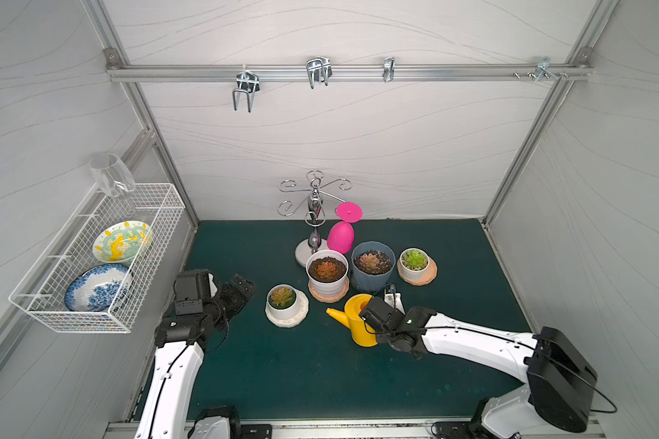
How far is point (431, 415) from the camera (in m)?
0.796
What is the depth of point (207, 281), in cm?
61.9
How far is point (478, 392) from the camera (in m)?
0.829
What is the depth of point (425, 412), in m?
0.806
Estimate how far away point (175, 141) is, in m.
1.002
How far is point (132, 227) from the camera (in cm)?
71.6
